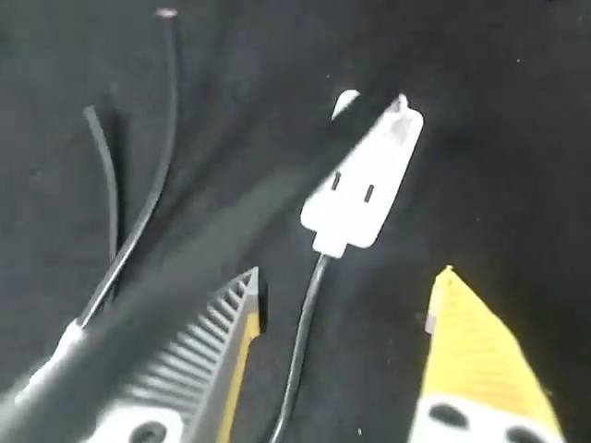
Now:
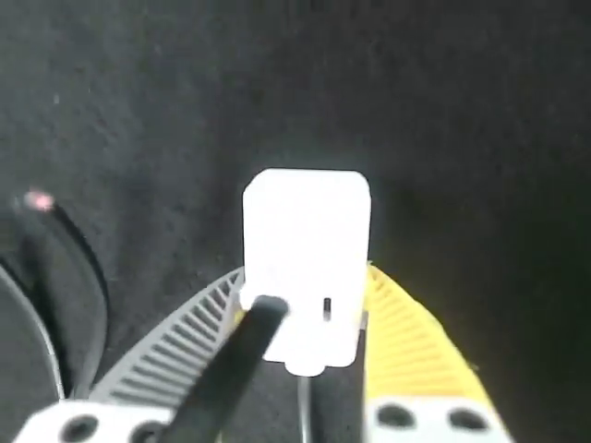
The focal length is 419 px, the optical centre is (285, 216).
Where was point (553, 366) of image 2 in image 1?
[513, 246]
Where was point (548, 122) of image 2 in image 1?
[497, 45]
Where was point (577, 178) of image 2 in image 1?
[521, 88]
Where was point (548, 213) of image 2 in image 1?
[501, 114]
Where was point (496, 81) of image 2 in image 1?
[459, 16]
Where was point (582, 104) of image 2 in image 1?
[520, 34]
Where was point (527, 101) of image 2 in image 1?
[481, 30]
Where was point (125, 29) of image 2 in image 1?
out of view
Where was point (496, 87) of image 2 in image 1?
[459, 19]
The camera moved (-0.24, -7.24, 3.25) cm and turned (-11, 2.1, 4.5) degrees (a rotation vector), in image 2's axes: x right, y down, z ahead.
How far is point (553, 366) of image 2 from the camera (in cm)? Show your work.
In image 1: (513, 246)
Lens distortion: small
Without the rotation = (513, 246) rotated by (11, -2.1, -4.5) degrees = (494, 148)
Parallax in y = 148 - 366 = -218 px
Pixels from centre = 148 - 216 = -68 px
Depth = (focal length * move down - pixels from centre * move ahead) / parallax = (419 * (-7.24) - (-68) * 3.25) / (-218) = (-3033.56 - (-221)) / (-218) = -2812.56 / (-218) = 12.9 cm
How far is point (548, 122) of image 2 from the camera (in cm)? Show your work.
In image 1: (497, 45)
Lens distortion: small
Without the rotation = (497, 45) rotated by (11, -2.1, -4.5) degrees = (481, -72)
Parallax in y = -72 - 122 = -194 px
Pixels from centre = -72 - 216 = -288 px
Depth = (focal length * move down - pixels from centre * move ahead) / parallax = (419 * (-7.24) - (-288) * 3.25) / (-194) = (-3033.56 - (-936)) / (-194) = -2097.56 / (-194) = 10.8 cm
